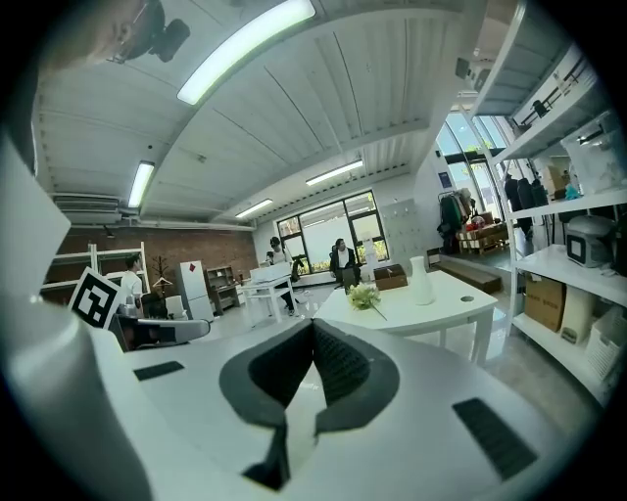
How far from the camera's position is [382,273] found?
0.926 meters

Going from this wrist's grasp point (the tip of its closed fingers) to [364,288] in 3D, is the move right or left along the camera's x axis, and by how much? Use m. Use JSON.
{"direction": "right", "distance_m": 0.265}

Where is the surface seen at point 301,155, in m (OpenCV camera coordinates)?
(-0.220, -1.710, 2.431)

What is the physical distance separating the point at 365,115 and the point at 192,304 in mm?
4777

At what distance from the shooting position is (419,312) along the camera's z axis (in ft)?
1.555

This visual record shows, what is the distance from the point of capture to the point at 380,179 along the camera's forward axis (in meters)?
3.727

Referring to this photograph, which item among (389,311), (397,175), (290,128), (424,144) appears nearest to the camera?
(389,311)

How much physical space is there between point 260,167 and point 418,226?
3748mm

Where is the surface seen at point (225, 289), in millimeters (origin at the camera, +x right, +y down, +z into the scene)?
(-2417, 1125, 3664)

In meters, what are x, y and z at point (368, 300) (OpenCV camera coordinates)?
(0.264, 0.250, 0.657)

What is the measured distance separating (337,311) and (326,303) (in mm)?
161

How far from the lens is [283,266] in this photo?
8.775 feet

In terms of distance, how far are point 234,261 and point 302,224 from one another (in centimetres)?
258.9

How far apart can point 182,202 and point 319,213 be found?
12.430 ft

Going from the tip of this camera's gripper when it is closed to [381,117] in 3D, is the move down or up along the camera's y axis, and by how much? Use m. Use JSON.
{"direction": "up", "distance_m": 2.101}

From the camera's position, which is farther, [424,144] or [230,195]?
[230,195]

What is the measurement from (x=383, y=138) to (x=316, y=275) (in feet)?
13.206

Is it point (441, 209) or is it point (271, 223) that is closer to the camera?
point (441, 209)

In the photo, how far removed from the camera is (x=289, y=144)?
6.836ft

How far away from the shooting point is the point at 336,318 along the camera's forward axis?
652 mm

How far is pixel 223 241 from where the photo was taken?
4333 mm

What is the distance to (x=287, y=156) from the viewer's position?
93.32 inches

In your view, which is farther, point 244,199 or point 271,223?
point 271,223

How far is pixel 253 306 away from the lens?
12.405ft

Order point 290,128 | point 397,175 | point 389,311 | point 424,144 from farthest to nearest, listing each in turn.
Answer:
point 397,175 > point 424,144 > point 290,128 > point 389,311

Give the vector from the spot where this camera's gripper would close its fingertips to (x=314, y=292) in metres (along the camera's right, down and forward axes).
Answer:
(0.054, 1.197, 4.024)

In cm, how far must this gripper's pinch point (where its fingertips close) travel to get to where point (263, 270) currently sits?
241.3
